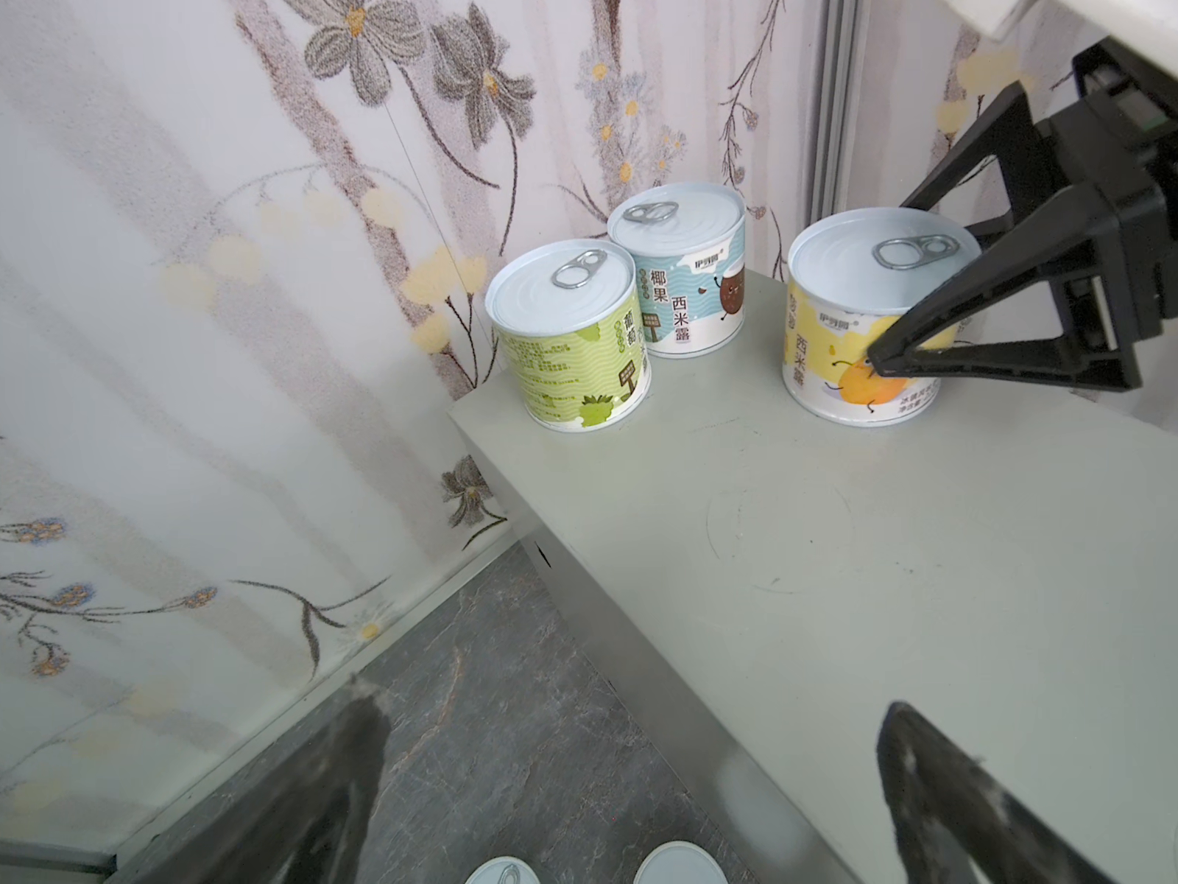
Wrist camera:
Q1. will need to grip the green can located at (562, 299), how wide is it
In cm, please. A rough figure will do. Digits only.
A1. 7

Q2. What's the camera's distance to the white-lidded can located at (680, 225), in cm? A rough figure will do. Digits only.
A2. 26

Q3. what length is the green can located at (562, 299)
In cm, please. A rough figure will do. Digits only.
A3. 9

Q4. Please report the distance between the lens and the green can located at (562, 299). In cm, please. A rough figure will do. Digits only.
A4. 23

